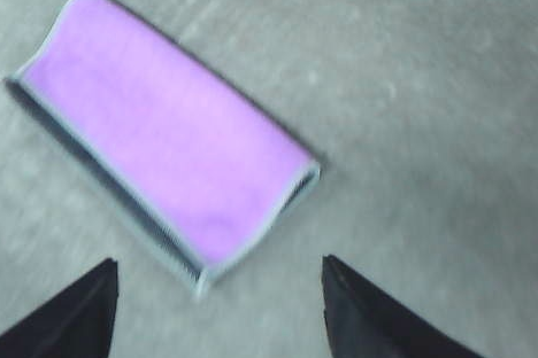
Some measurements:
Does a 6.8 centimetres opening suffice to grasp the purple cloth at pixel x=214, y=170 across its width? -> no
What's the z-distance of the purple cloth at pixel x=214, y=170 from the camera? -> 14.0 inches
